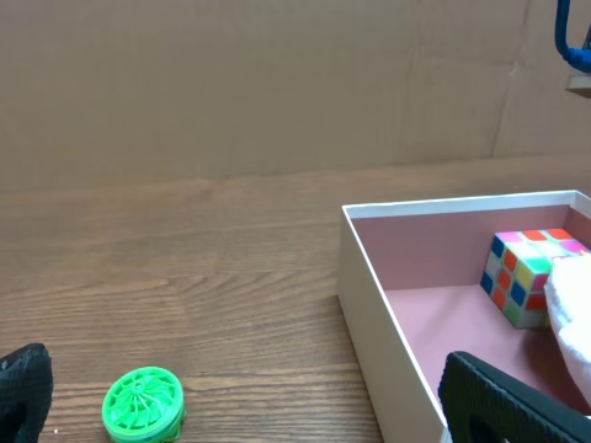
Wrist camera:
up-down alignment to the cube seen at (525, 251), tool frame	Down by 8.2 centimetres
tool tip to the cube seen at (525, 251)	30.0 centimetres
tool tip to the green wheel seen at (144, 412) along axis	9.8 centimetres
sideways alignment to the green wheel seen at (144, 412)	Left by 6.3 centimetres
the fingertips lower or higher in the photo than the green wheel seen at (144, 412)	Higher
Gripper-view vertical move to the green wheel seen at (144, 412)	Down
